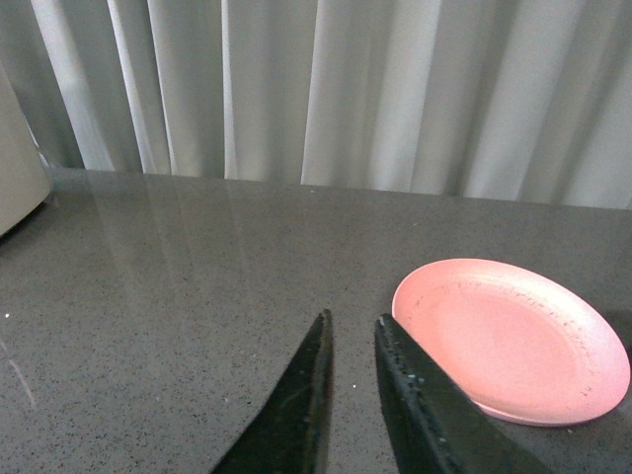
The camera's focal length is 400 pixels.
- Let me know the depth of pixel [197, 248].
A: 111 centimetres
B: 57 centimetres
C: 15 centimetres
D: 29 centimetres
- B
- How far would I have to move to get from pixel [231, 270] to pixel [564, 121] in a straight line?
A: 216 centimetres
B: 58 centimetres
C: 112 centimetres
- B
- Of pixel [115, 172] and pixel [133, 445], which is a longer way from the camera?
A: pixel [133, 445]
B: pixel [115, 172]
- B
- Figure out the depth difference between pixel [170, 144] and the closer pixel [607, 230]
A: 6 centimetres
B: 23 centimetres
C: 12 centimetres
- C
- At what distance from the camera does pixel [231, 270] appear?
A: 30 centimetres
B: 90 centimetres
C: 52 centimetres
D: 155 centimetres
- C
